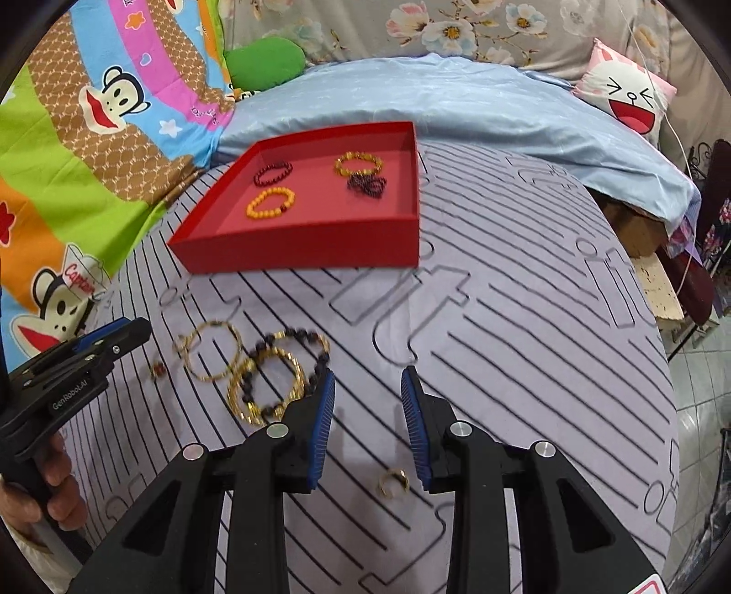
What distance separates the surface at <205, 338> from the camera?
[A] 8.5 inches
[B] 12.4 inches
[C] 5.8 inches
[A]
Estimate depth: the surface at <331, 393>.
[A] 2.6 inches
[B] 0.8 inches
[C] 1.5 inches
[D] 4.5 inches
[D]
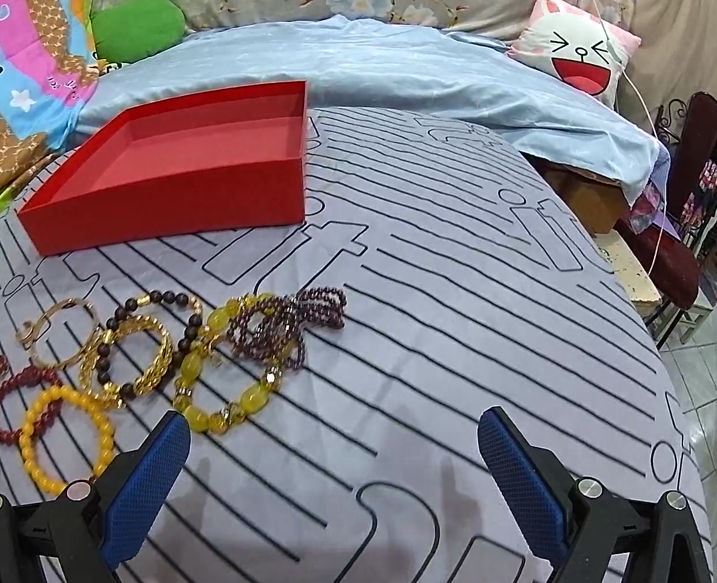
What distance separates the surface at <451, 442> from the camera?
[A] 12.3 inches
[B] 5.7 inches
[B]
Estimate depth: the surface at <362, 310>.
[A] 4.1 inches
[B] 7.6 inches
[C] 2.2 inches
[B]
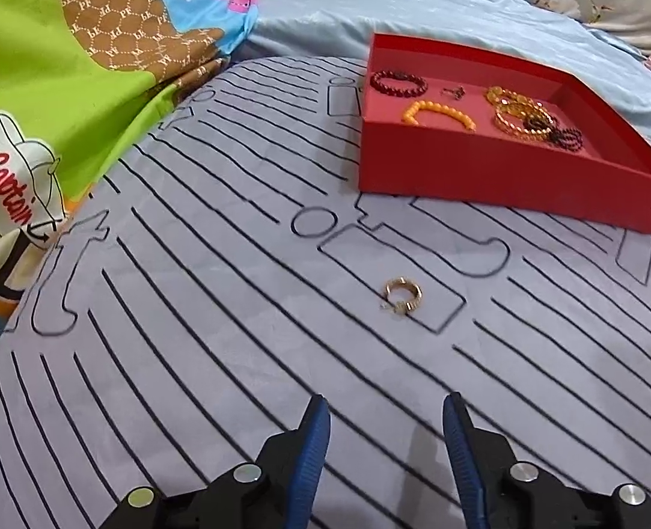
What distance separates the surface at <580, 471> from the camera?
[A] 4.3 inches
[B] 2.4 inches
[C] 0.7 inches
[D] 1.3 inches
[A]
Estimate depth: the surface at <507, 395>.
[A] 8.5 inches
[B] 3.4 inches
[C] 5.4 inches
[C]
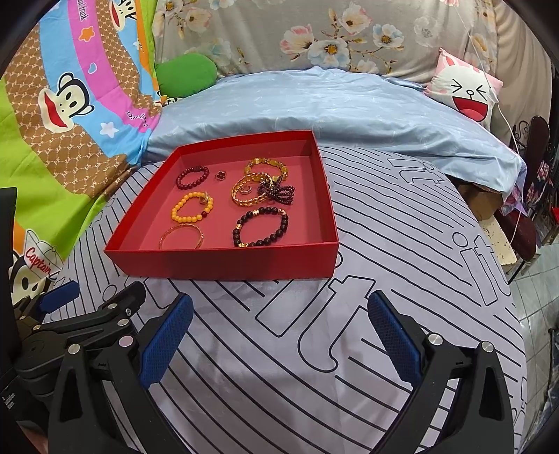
What distance separates the surface at <320, 70> from the camera?
[A] 19.0 inches
[B] 34.0 inches
[B]
Estimate depth: the surface at <202, 114>.
[A] 20.2 inches
[B] 11.4 inches
[C] 6.5 inches
[D] 35.6 inches
[A]
